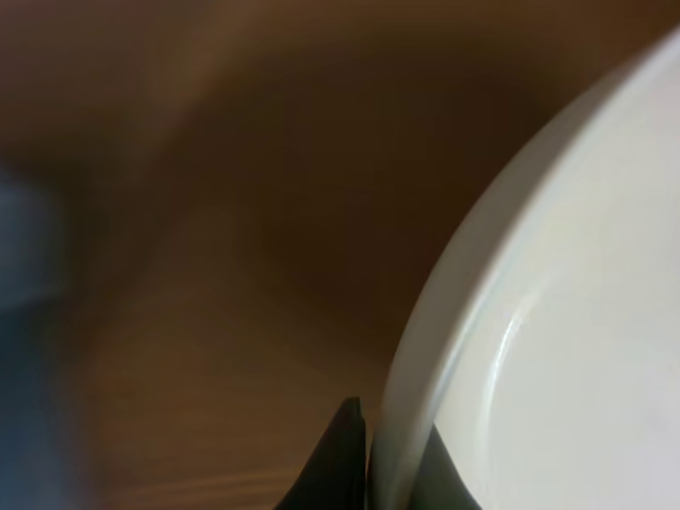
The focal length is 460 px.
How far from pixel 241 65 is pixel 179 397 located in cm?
22.3

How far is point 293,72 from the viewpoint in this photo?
31.3 centimetres

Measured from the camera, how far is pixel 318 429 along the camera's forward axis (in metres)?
0.268

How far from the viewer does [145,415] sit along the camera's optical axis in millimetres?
289

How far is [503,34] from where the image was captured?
290mm

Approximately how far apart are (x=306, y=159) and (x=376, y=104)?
0.190 feet

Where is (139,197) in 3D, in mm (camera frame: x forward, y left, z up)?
(318, 134, 39)

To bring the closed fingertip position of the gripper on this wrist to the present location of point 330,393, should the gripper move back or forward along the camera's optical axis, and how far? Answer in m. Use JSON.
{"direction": "forward", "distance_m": 0.176}

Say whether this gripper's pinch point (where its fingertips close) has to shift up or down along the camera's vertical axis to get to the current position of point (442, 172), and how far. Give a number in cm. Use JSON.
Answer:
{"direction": "up", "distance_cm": 8.6}

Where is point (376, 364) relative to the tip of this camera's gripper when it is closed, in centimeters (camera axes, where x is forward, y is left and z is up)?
(17.3, -1.5, -3.0)

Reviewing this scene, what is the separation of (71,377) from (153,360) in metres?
0.056

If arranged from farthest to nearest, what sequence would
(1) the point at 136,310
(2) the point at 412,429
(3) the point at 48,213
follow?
(3) the point at 48,213 > (1) the point at 136,310 > (2) the point at 412,429

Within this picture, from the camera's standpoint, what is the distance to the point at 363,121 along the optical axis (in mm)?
298

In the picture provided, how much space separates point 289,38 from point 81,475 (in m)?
0.310

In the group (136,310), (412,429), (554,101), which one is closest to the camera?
(412,429)

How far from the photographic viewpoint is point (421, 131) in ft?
0.948

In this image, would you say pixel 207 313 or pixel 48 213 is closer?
pixel 207 313

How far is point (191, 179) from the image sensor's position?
1.026 feet

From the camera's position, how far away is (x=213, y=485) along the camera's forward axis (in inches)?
10.77

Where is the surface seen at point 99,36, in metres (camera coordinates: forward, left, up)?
(0.349, 0.177, 0.162)

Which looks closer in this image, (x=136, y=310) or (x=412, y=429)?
(x=412, y=429)

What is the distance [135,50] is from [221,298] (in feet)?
0.644

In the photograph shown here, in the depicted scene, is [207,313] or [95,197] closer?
[207,313]

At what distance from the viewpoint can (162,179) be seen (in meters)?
0.317

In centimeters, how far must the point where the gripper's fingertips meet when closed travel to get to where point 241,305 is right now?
20.7

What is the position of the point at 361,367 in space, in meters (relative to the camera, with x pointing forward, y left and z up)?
(0.269, -0.013, -0.066)

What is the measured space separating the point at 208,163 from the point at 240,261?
0.071m
